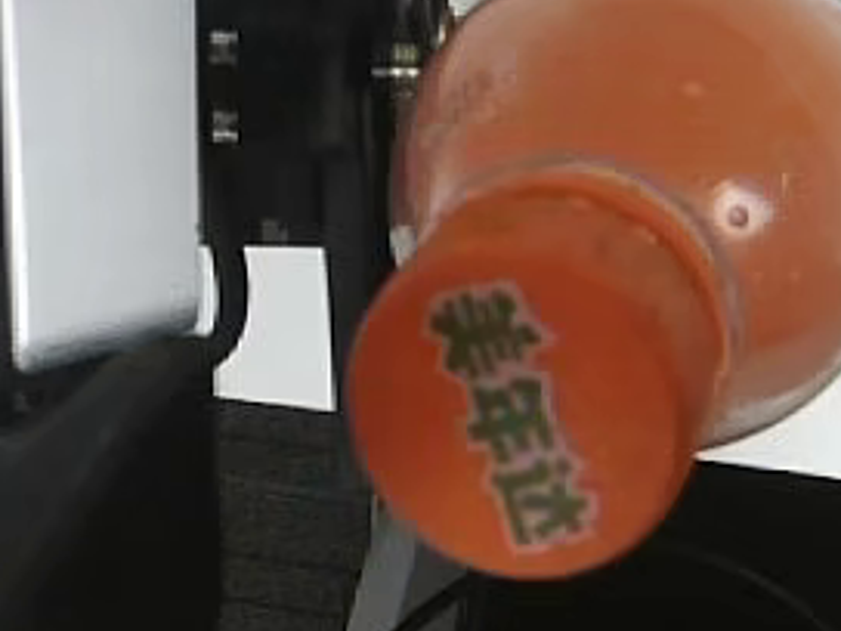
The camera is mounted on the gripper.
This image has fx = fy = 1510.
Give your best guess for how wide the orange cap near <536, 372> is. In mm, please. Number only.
29
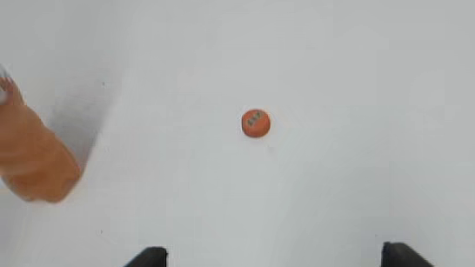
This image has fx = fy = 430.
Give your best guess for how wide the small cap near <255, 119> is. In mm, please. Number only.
27
